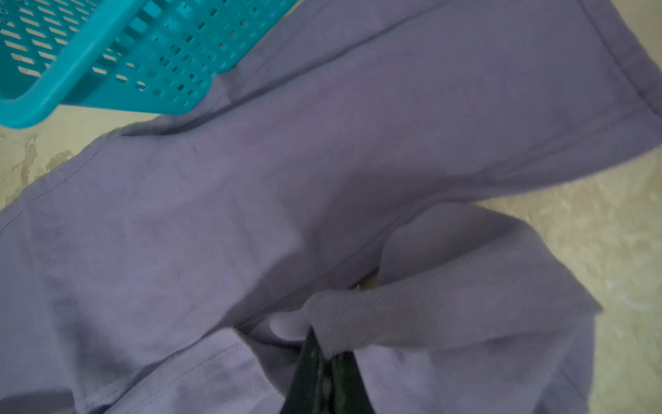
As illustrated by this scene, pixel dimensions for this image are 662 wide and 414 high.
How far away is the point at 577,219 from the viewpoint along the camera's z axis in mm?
158

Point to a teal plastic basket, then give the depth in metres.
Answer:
[89, 67], 0.113 metres

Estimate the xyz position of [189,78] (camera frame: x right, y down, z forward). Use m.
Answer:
(-0.105, -0.088, 0.179)

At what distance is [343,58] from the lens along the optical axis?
18.6 centimetres

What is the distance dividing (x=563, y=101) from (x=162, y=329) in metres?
0.33

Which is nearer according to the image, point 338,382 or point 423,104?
point 338,382

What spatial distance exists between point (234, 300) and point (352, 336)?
0.14 meters

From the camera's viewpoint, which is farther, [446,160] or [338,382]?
[446,160]

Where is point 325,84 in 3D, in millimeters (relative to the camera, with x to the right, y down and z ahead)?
(-5, -88, 188)

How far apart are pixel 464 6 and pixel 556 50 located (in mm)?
64

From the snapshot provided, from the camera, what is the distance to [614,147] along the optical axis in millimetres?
154

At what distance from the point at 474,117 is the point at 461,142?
0.02 m

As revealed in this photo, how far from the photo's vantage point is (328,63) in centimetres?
18.8

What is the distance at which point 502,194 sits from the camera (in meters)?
0.16

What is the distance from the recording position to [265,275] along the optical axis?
0.633 ft

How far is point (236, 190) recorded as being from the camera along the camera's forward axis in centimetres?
20.0

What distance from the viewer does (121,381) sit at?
0.21m

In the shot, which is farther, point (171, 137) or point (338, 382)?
point (171, 137)
